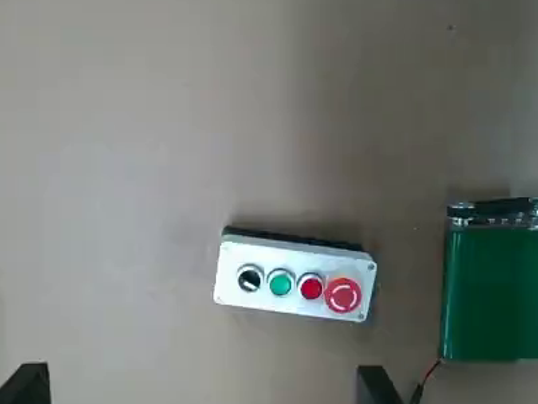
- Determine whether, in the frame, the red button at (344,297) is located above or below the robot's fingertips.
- above
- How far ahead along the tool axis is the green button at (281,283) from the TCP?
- 39.1 cm
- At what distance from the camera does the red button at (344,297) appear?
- 54.4 cm
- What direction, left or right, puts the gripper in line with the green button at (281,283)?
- right
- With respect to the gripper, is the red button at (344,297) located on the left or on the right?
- right
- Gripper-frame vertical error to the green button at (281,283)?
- down 8.3 cm
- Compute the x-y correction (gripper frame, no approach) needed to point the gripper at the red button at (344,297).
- right 11.6 cm, down 9.5 cm
